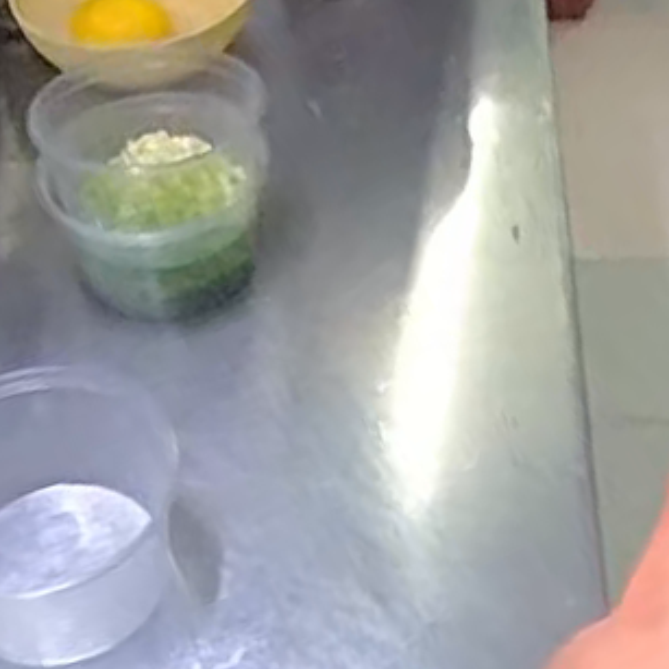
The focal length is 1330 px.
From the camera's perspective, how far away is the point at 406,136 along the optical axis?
866mm

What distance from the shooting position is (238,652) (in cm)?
52.8

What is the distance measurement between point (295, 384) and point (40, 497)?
5.18 inches

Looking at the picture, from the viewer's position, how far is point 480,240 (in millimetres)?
732

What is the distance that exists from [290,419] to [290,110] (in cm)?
26.4

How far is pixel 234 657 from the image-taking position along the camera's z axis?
52.7cm

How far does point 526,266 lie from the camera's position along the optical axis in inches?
28.26

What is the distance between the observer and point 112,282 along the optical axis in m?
0.642

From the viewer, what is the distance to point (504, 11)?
0.845 meters

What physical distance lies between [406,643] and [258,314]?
198 mm

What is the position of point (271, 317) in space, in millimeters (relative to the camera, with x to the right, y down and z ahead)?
(-32, -9, 667)

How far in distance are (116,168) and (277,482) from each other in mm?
199

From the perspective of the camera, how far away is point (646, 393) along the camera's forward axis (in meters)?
1.554

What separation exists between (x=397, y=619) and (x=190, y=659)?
85 mm

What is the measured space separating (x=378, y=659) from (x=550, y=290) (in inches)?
10.49

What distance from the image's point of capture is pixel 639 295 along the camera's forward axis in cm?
160.3

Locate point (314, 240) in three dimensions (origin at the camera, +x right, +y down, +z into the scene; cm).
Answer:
(-1.3, -6.1, 86.7)

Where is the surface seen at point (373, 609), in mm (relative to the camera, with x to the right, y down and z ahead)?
(15, 111, 544)
